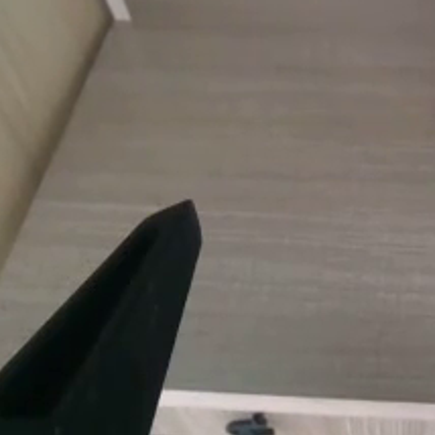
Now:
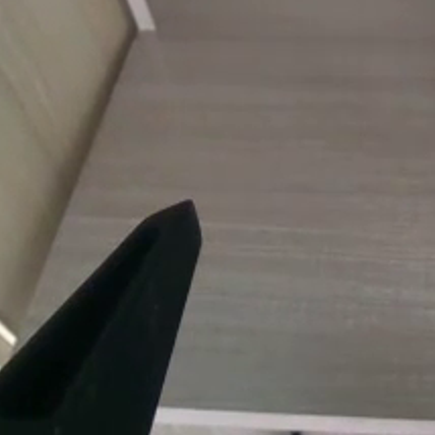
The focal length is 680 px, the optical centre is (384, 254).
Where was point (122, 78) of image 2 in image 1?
[96, 66]
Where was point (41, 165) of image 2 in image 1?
[12, 151]
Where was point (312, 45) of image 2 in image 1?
[284, 35]
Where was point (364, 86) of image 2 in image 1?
[335, 75]
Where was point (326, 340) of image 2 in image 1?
[286, 322]
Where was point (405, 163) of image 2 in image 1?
[372, 151]
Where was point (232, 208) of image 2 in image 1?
[199, 193]
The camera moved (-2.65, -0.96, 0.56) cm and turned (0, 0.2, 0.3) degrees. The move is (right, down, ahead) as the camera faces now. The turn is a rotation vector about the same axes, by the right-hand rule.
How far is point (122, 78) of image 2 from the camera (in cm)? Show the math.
Match in image 1: (96, 66)
Lens distortion: small
Corrected for the turn = (96, 66) rotated by (0, -0.2, -0.3) degrees = (92, 67)
Parallax in x = 92 − 122 = -30 px
Pixels from centre = 92 − 384 = -292 px
Depth = (focal length × move right − pixels from centre × move ahead) / parallax = (680 × (-2.65) − (-292) × 0.56) / (-30) = (-1802 − (-163.52)) / (-30) = -1638.48 / (-30) = 54.6 cm
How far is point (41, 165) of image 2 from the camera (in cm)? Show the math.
Match in image 1: (12, 151)
Lens distortion: small
Corrected for the turn = (12, 151) rotated by (0, -0.2, -0.3) degrees = (8, 153)
Parallax in x = 8 − 41 = -33 px
Pixels from centre = 8 − 384 = -376 px
Depth = (focal length × move right − pixels from centre × move ahead) / parallax = (680 × (-2.65) − (-376) × 0.56) / (-33) = (-1802 − (-210.56)) / (-33) = -1591.44 / (-33) = 48.2 cm
